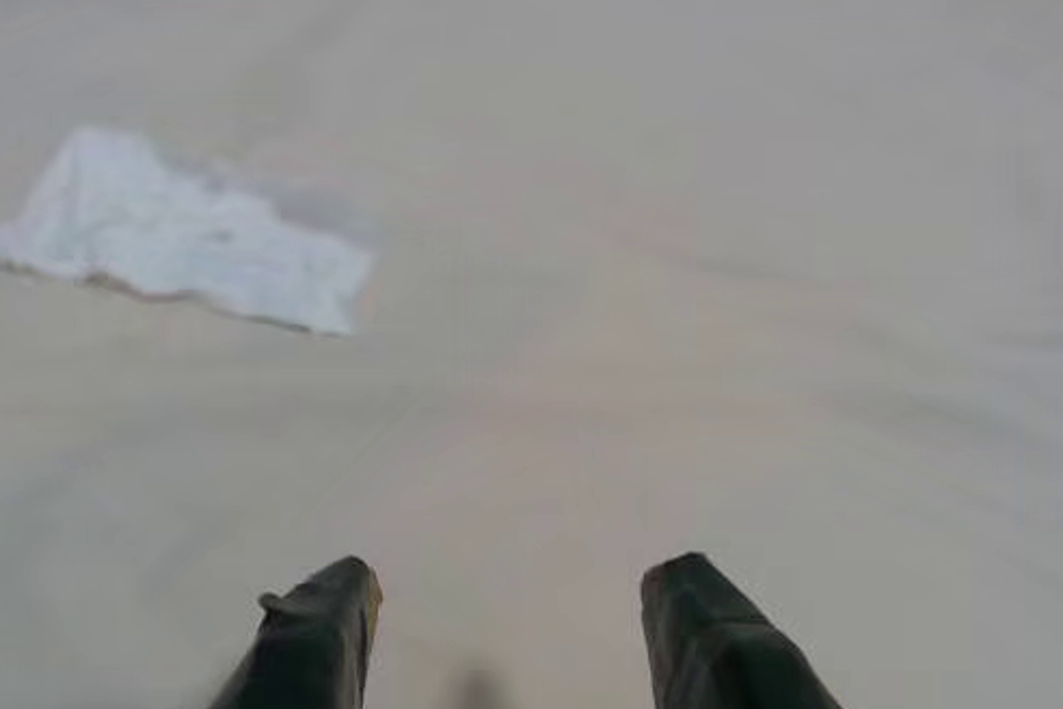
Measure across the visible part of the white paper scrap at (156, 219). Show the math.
Actual size ≈ 9.4 cm
Edge pixels: (29, 193), (372, 264)
Apparent size = √((372 − 29)² + (264 − 193)²) = 350 px
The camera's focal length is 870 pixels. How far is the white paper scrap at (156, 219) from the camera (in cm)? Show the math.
Depth = focal length × actual size / apparent size = 870 × 9.4 / 350 = 23.4 cm
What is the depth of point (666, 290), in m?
0.24
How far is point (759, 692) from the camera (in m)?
0.07
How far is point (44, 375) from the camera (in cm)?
19.3
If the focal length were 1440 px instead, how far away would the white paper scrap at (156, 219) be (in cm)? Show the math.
Depth = focal length × actual size / apparent size = 1440 × 9.4 / 350 = 38.7 cm
